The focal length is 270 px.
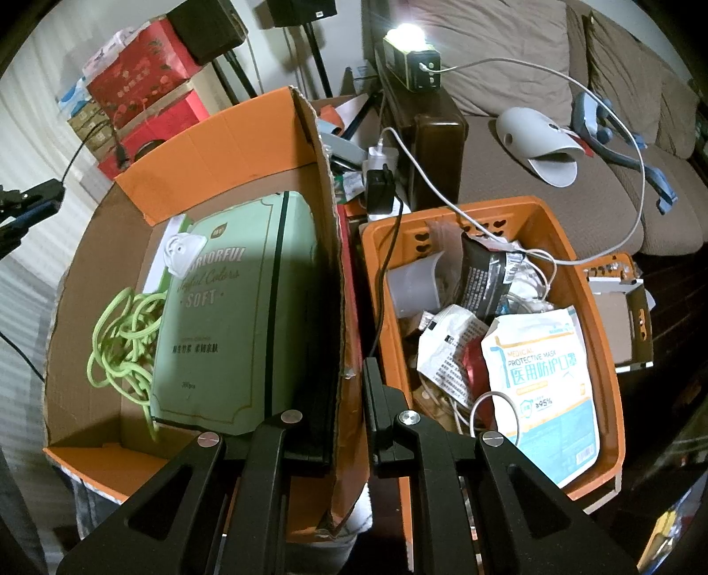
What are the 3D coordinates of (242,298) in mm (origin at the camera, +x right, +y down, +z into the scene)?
(-44, 2, 109)

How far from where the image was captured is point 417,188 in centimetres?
37.9

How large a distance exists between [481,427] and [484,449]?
0.531 ft

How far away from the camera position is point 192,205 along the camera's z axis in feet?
0.910

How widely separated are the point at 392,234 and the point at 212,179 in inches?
8.35

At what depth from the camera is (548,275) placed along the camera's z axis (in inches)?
9.88

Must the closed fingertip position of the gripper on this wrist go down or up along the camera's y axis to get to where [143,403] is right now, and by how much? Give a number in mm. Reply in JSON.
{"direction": "down", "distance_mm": 53}

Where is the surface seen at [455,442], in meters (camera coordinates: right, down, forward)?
(0.033, 0.046, 0.070)

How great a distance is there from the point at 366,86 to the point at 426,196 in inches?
20.23

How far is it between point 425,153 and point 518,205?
0.146 meters

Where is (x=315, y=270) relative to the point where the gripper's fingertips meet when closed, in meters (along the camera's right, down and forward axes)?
(-0.017, -0.048, 0.004)

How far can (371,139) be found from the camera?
0.537 meters

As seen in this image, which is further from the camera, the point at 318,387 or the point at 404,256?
the point at 404,256

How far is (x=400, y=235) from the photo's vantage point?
29.8 centimetres

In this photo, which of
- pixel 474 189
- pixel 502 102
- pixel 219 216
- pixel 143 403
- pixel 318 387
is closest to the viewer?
pixel 318 387

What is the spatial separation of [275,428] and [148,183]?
0.311 m

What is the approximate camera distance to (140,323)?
0.609 ft

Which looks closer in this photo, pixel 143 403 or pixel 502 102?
pixel 143 403

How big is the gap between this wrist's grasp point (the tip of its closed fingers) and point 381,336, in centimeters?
11.5

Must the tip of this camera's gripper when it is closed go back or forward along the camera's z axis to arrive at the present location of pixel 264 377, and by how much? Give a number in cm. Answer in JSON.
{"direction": "back", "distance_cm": 3.5}

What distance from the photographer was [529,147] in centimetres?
40.2

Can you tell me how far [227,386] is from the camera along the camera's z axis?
9.4 centimetres

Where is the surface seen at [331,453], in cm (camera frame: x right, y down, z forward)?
(-0.5, 4.7, 7.0)

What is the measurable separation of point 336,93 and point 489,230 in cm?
92.4

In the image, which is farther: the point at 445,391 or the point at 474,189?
the point at 474,189

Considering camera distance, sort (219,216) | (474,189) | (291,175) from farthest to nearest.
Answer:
(474,189) → (291,175) → (219,216)

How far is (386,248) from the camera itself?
29.7 centimetres
